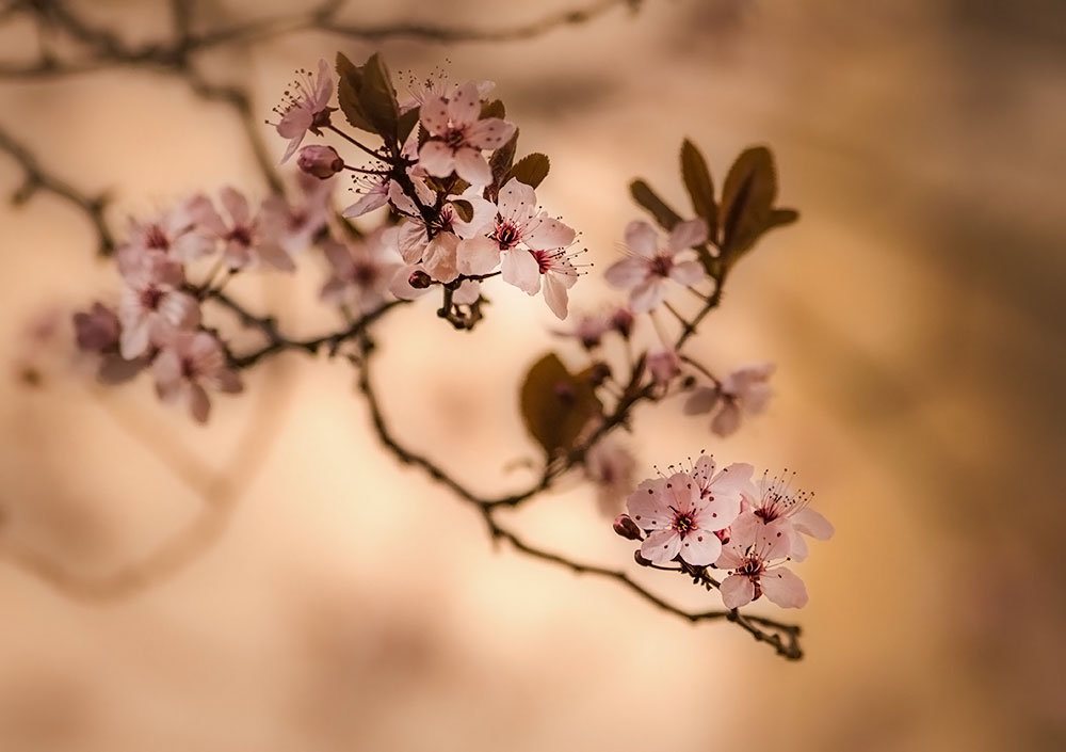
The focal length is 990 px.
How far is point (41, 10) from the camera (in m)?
0.28
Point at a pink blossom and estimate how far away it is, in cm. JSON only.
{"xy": [688, 512], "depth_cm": 16.7}
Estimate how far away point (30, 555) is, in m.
0.27
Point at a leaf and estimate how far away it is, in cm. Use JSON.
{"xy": [747, 201], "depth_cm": 19.7}
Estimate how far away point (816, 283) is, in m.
0.30
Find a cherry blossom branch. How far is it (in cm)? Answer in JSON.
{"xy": [498, 530], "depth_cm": 22.0}
